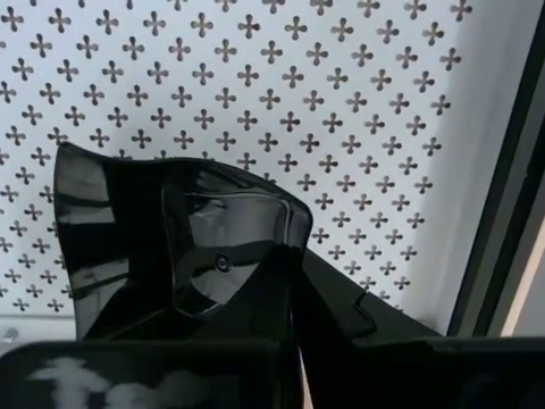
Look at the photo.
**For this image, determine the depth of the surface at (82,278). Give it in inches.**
About 4.9 inches

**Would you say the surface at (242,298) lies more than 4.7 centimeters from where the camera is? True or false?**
True

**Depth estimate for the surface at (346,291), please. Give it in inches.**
About 3.0 inches

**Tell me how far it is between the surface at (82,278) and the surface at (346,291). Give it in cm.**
About 9.5 centimeters

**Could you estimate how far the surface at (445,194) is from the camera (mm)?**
About 153 millimeters

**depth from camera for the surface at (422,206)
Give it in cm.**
About 15.5 centimeters

